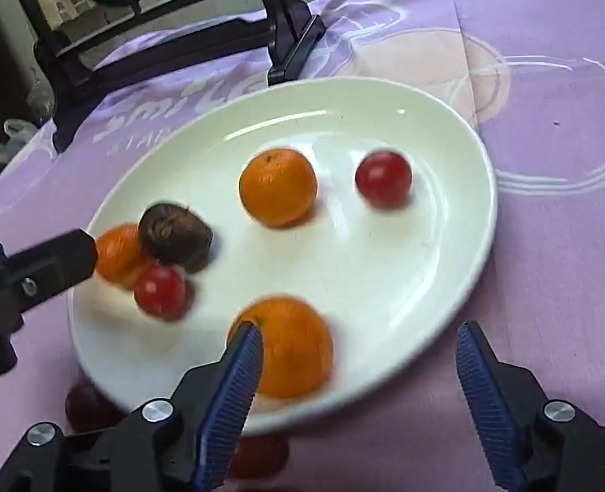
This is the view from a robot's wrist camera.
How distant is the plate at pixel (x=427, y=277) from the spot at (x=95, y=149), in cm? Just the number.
39.7
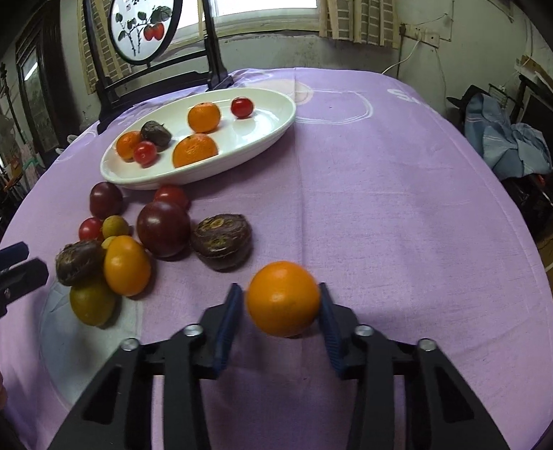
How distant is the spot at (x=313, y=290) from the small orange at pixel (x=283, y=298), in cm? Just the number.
1.6
